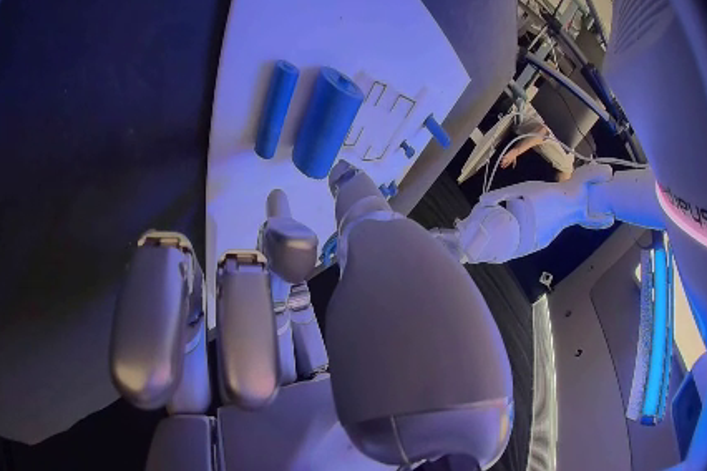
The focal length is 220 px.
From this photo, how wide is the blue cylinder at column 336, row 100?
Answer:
3.0 cm
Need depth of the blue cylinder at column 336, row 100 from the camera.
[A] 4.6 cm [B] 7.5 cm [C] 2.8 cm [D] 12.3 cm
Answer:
D
